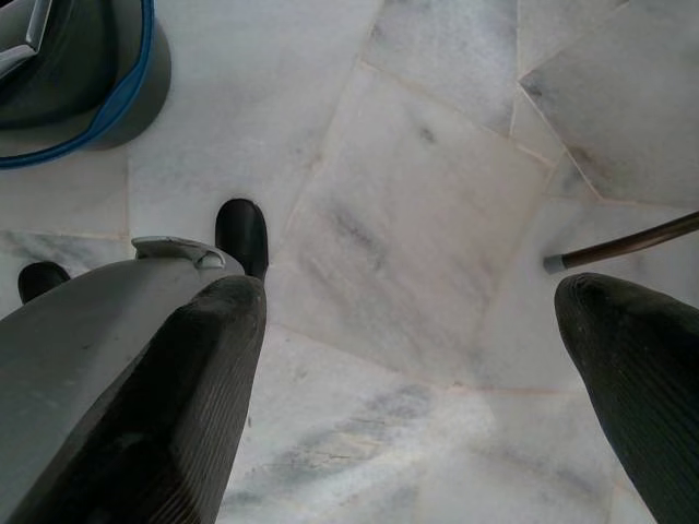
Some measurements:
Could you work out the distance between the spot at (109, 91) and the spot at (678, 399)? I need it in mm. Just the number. 478
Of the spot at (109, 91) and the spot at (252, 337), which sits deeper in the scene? spot at (109, 91)
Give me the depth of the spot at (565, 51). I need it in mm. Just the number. 613
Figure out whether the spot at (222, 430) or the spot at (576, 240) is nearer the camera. spot at (222, 430)
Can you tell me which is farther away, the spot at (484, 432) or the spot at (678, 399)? spot at (484, 432)
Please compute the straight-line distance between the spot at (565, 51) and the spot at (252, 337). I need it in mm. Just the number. 689
